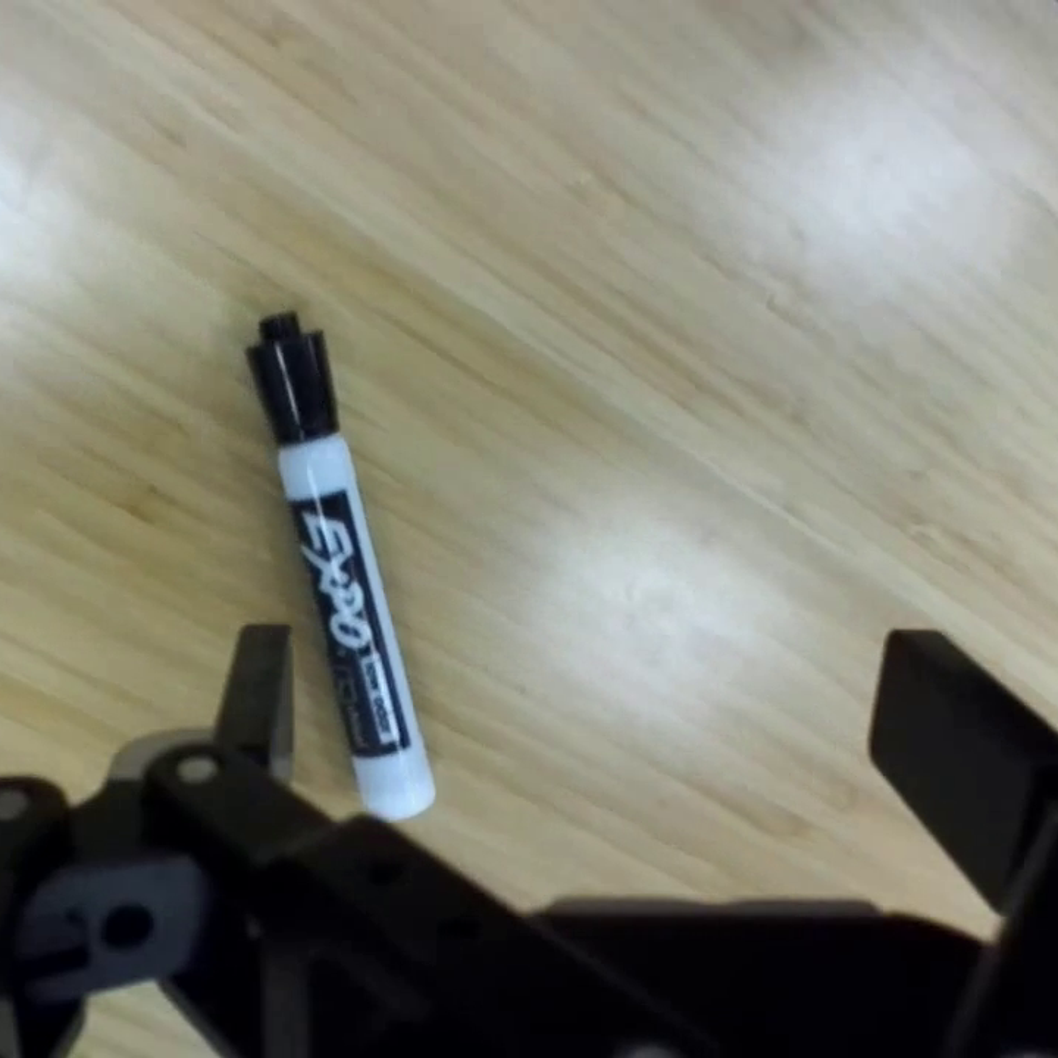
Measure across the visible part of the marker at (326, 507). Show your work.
Actual size ≈ 12.0 cm
Edge pixels: (278, 314), (405, 818)
Size in pixels = √((405 − 278)² + (818 − 314)²) = 520 px
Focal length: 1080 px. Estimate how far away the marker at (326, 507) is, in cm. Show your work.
Depth = focal length × actual size ÷ size in pixels = 1080 × 12.0 ÷ 520 = 24.9 cm
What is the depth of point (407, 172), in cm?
24.8
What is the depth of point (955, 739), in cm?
13.9
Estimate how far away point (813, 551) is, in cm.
29.1
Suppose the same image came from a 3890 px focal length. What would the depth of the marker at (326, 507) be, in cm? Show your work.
Depth = focal length × actual size ÷ size in pixels = 3890 × 12.0 ÷ 520 = 89.8 cm
